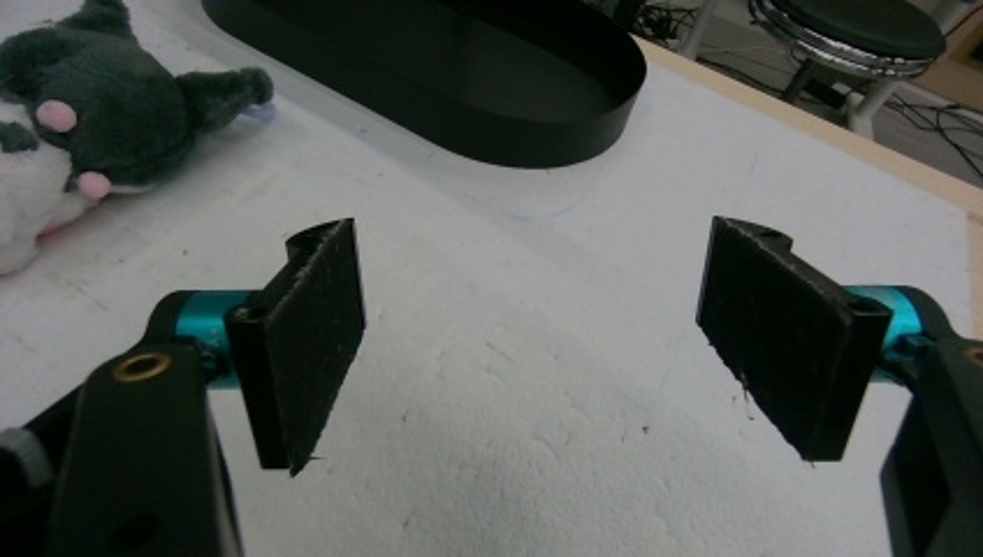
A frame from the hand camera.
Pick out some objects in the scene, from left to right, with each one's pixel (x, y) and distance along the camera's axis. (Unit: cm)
gray plush toy: [89, 114]; 17.6 cm
black oval tray: [501, 82]; 31.0 cm
black round stool: [879, 40]; 77.1 cm

